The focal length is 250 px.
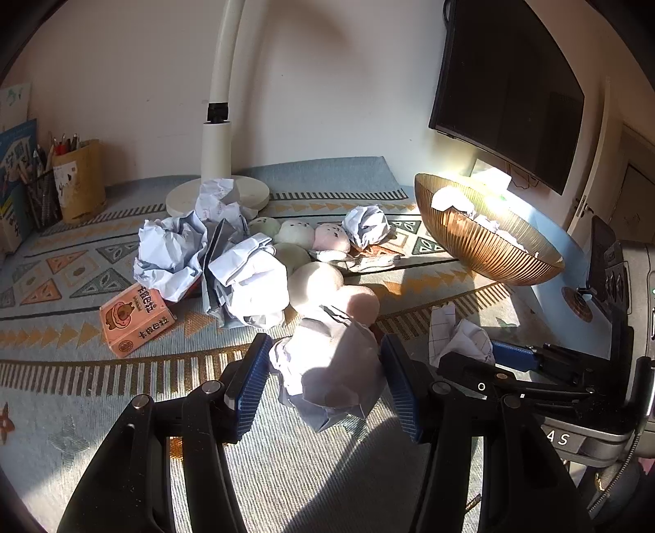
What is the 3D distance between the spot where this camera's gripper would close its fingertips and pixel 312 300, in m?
0.057

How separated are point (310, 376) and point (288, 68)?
462 millimetres

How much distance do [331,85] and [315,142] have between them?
0.120 metres

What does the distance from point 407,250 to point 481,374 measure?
0.220 meters

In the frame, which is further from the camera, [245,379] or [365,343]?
[365,343]

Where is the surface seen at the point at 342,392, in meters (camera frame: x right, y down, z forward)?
(0.007, 0.044, 0.084)

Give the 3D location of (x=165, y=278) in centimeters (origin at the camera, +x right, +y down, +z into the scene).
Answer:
(-10.6, 0.3, 14.4)

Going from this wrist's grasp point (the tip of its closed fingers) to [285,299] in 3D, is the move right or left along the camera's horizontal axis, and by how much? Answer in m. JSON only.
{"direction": "left", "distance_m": 0.025}

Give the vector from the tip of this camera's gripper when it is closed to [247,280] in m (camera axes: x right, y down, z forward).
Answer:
(-0.047, -0.031, 0.020)

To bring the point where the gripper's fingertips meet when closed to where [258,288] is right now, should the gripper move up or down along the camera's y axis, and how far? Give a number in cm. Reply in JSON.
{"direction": "up", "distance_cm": 2.6}

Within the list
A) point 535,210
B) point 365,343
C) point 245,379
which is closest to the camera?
point 245,379

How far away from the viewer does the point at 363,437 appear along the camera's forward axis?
0.423ft

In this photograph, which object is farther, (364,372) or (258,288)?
(258,288)

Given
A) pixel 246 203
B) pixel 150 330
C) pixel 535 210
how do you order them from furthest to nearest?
pixel 535 210, pixel 246 203, pixel 150 330

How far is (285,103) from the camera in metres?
0.369

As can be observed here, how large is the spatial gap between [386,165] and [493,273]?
1.139 ft

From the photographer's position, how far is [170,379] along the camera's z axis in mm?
134

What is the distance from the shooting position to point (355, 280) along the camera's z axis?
0.814 feet

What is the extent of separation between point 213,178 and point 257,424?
0.345 meters

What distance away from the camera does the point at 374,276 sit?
0.849ft

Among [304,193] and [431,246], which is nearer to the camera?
[431,246]

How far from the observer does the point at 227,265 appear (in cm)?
14.4

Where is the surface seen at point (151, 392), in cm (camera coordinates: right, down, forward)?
(-11.4, 7.8, 12.2)

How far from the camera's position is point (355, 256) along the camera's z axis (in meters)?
0.282

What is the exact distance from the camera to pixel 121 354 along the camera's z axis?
131 mm

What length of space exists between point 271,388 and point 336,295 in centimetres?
8.2

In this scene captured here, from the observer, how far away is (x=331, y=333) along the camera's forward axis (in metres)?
0.099
